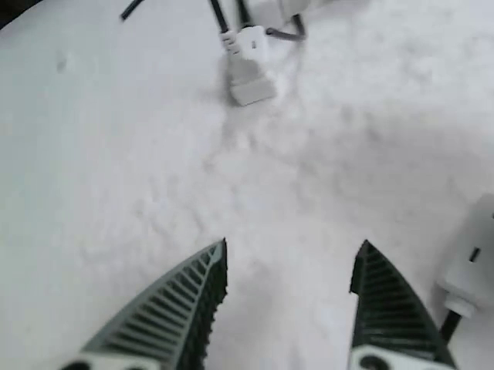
How much length does the white plug at 251,81 have? (in mm)
53
Jaw opening for the white plug at 251,81? (in mm)
25
